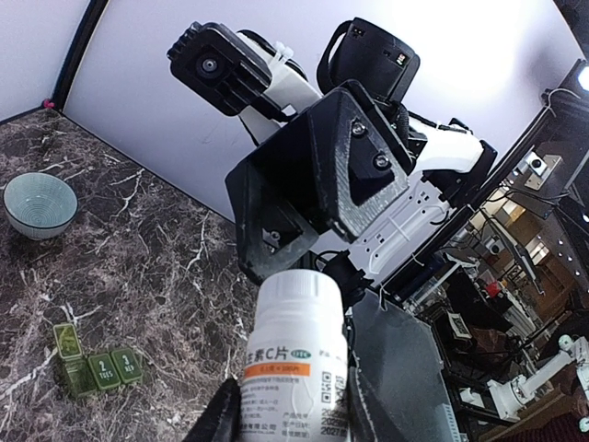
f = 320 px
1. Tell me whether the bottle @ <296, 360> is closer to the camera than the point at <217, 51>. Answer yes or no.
Yes
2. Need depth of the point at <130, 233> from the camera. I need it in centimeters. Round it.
It's roughly 48 cm from the lens.
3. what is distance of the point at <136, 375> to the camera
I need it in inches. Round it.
About 12 in from the camera.
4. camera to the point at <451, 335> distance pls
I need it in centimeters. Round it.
Around 246 cm.
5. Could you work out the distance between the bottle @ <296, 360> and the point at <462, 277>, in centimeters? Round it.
It's about 367 cm.
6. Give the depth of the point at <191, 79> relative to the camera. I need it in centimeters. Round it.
Maybe 15 cm.
